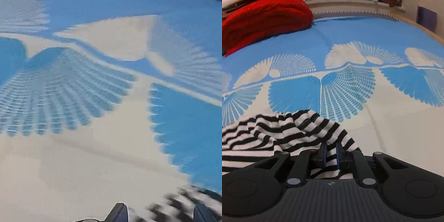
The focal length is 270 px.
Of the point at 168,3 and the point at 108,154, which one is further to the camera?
the point at 168,3

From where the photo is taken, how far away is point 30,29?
37.8 cm

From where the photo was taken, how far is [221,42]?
0.457 meters

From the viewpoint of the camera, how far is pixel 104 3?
0.472 meters

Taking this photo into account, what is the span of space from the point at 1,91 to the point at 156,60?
207 mm

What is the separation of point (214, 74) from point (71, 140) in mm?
239

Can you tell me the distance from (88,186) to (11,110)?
11.6cm

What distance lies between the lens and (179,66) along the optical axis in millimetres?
372

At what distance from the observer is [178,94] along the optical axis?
0.331 meters

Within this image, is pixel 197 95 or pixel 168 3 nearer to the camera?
pixel 197 95

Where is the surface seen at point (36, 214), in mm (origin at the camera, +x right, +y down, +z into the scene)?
(-63, 81, 204)

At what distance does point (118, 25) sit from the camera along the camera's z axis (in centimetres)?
41.6

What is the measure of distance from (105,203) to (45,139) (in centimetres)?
8.5

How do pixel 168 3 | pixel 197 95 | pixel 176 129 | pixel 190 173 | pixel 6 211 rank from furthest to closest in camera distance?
pixel 168 3
pixel 197 95
pixel 176 129
pixel 190 173
pixel 6 211

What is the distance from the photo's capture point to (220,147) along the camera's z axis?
0.927 ft

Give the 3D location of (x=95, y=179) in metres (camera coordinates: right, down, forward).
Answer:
(-0.015, 0.059, 0.235)

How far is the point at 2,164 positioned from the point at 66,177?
60 millimetres

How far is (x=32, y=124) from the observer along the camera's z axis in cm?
26.4

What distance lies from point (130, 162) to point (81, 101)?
8.8 centimetres

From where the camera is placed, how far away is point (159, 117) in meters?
0.299

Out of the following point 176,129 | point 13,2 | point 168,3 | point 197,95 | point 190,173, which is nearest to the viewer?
point 190,173

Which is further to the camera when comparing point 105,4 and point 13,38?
point 105,4

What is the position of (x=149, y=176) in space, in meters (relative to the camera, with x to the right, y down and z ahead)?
(0.035, 0.060, 0.244)
